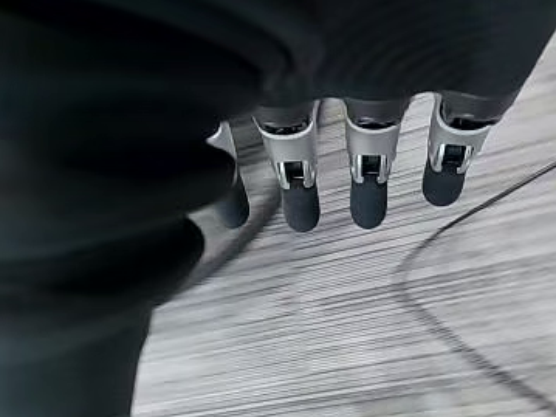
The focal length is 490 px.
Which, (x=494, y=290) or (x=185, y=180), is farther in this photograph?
(x=494, y=290)

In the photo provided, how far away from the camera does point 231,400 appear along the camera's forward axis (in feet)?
2.154

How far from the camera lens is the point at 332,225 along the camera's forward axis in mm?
615

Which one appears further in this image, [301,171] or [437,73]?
[301,171]

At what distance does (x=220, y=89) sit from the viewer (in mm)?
67

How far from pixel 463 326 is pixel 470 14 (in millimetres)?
559

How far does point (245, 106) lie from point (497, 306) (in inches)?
22.40

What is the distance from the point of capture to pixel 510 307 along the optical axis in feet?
1.817

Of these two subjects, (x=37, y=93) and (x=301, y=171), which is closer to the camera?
(x=37, y=93)

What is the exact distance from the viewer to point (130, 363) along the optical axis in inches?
3.15

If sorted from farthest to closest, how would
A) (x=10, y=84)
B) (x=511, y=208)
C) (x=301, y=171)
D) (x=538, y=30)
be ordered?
1. (x=511, y=208)
2. (x=301, y=171)
3. (x=538, y=30)
4. (x=10, y=84)

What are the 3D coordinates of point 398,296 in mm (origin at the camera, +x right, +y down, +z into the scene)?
(151, 110, 591)

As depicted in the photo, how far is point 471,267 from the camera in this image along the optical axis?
568 millimetres

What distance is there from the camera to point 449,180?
17.7cm

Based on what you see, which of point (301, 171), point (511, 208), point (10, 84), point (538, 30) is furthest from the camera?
point (511, 208)

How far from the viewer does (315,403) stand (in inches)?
24.43

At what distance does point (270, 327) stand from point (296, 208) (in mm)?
481

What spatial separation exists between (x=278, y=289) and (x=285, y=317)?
0.124ft

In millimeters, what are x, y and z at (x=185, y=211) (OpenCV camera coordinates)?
(-13, 1, 72)

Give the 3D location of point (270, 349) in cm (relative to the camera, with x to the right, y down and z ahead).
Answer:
(-1.0, 18.6, 64.0)

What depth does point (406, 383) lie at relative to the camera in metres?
0.586

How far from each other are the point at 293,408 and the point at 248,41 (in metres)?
0.632
